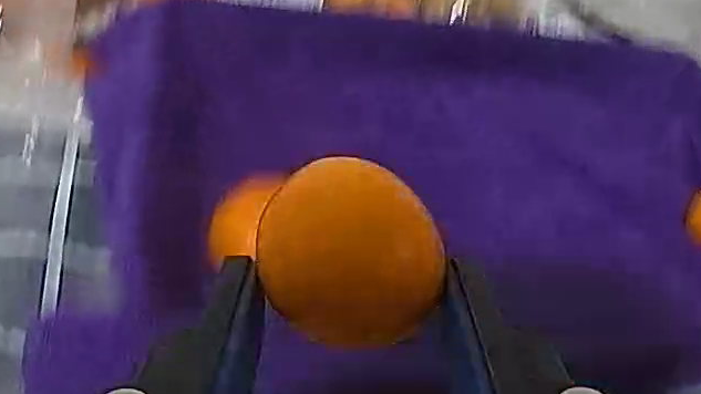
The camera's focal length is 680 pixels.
The orange near column 351, row 261: how wide? Answer: 1.3 inches
Could you figure out which of the orange near column 351, row 261 and the purple cloth near column 555, row 162 is farther away? Answer: The purple cloth
